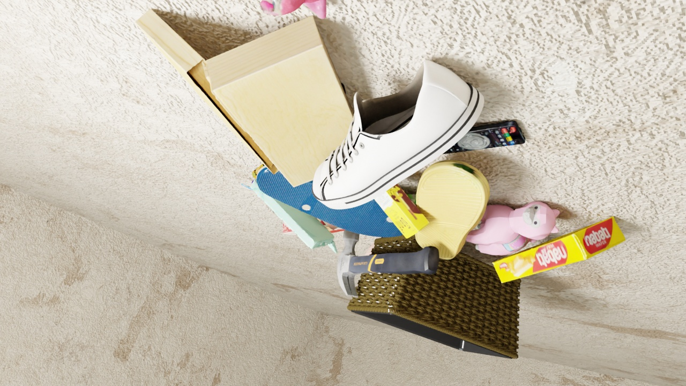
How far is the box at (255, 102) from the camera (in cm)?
62.7
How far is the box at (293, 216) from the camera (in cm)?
97.4
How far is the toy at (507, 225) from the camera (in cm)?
80.6
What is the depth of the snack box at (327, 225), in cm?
114.3
